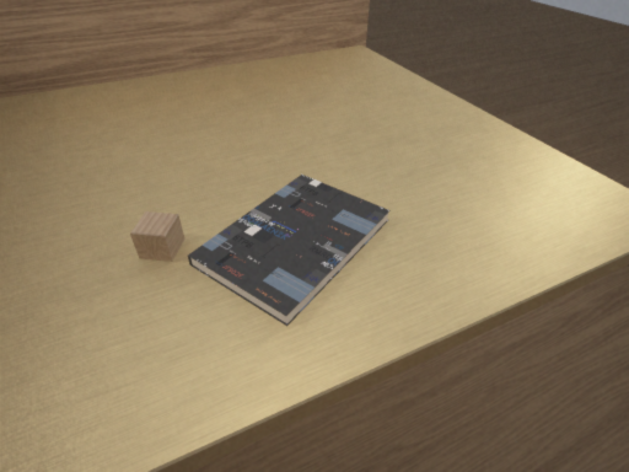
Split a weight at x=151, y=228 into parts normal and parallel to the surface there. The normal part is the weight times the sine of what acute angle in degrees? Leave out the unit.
89
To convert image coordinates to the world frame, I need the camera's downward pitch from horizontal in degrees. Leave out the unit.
41
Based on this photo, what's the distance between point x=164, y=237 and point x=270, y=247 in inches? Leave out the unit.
4.6
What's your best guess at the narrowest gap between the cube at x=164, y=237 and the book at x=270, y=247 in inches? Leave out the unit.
0.8
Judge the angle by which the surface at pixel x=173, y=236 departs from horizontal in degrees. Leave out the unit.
89
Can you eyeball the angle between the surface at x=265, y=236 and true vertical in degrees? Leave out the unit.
90
